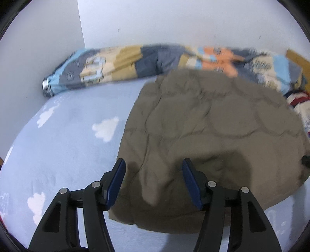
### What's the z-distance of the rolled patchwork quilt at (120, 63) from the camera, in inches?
17.0

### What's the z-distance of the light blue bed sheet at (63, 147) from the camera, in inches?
9.9

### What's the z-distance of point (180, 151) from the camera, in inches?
5.4

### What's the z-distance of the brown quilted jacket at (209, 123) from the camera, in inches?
5.9

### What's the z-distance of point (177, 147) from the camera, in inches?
5.6

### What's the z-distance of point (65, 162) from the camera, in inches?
8.7

